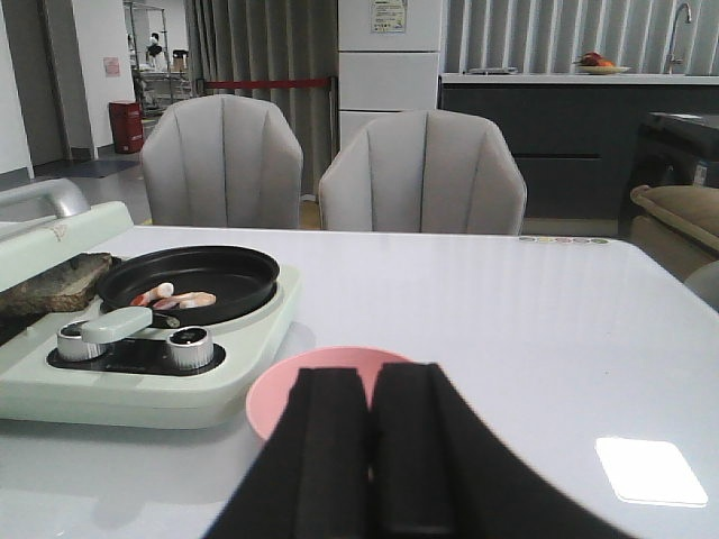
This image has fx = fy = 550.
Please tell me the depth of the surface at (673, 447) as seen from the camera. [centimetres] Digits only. 41.5
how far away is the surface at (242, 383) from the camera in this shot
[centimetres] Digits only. 39.9
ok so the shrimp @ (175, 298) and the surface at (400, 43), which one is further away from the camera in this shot surface at (400, 43)
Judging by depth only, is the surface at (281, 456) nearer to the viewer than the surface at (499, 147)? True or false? True.
